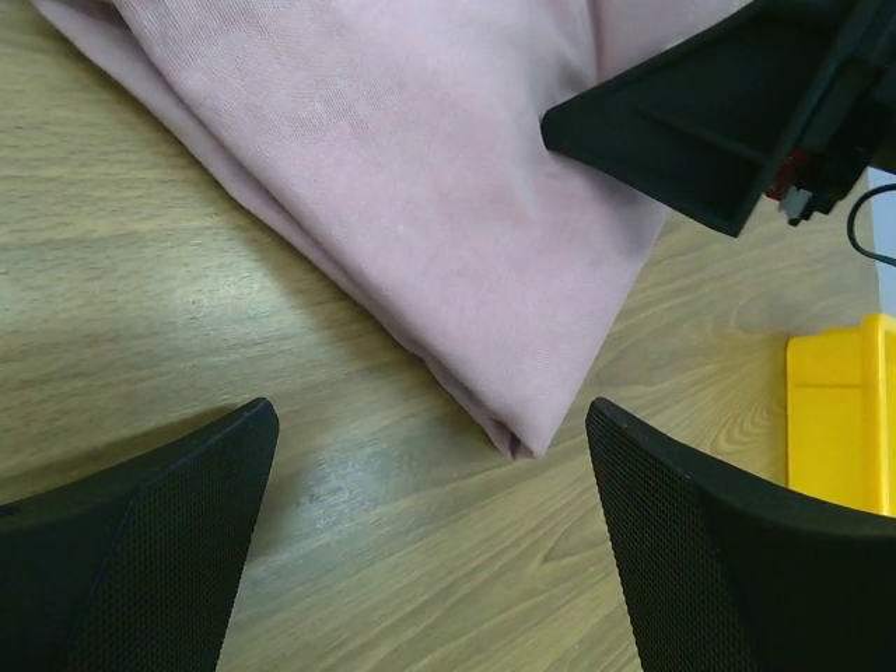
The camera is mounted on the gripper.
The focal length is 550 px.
fingertips to the mauve cloth at pixel x=368, y=125, forward component along the approach axis only? 7.1 cm or so.
is the gripper right of the mauve cloth at pixel x=368, y=125 Yep
